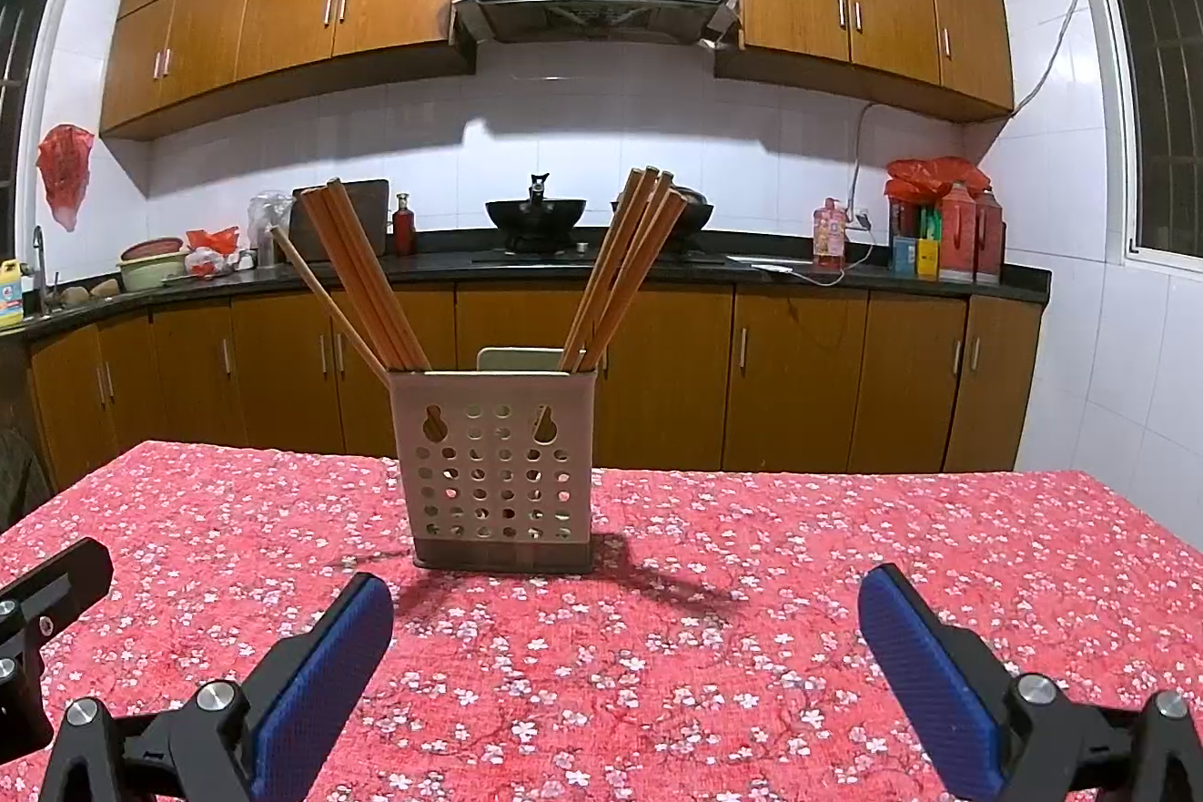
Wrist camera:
the perforated white utensil holder width estimate: 127 millimeters.
the wooden chopstick at x=671, y=205 distance from the perforated white utensil holder at x=493, y=442: 179 millimeters.
the red flowered cloth depth: 218 millimeters.
the perforated white utensil holder camera range: 346 millimeters.
